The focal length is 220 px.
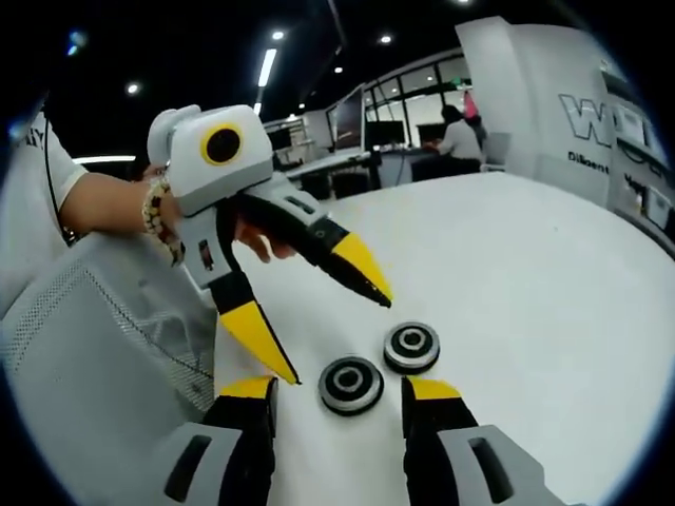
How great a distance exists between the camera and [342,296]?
0.788 feet

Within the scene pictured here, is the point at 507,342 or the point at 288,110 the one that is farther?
the point at 288,110

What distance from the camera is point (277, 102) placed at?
3.45 meters

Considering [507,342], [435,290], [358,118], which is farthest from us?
[358,118]

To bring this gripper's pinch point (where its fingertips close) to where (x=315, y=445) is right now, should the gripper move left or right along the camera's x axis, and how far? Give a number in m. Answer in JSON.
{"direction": "left", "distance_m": 0.020}

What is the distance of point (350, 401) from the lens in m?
0.12

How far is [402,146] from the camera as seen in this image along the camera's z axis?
235.7 centimetres

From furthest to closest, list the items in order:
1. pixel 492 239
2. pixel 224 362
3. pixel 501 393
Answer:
1. pixel 492 239
2. pixel 224 362
3. pixel 501 393

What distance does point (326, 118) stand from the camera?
13.152ft

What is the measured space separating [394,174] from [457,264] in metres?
1.86

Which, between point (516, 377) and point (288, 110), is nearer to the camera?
point (516, 377)

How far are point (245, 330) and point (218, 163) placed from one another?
99mm

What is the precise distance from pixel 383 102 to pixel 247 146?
170.30 inches

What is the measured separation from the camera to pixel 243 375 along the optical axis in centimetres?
16.6

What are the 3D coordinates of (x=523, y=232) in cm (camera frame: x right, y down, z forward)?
(32.3, -6.3, 29.0)

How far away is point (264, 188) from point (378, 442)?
7.40 inches

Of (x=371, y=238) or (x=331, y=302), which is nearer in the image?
(x=331, y=302)

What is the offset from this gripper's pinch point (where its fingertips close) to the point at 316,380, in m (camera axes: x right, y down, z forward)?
(-0.022, 0.025, 0.031)

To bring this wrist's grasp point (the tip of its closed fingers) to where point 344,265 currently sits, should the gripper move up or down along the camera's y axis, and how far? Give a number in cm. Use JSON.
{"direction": "up", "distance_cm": 6.3}

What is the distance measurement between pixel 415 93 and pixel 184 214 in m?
3.97

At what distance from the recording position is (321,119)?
4001 millimetres

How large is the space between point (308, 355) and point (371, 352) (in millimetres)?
54

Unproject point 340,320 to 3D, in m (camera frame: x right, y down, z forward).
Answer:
(0.000, 0.051, 0.210)

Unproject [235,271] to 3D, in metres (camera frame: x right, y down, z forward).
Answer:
(-0.058, 0.002, 0.114)

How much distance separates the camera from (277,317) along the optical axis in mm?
228

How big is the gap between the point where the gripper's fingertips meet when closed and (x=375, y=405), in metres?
0.04

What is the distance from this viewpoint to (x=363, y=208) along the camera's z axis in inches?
19.85
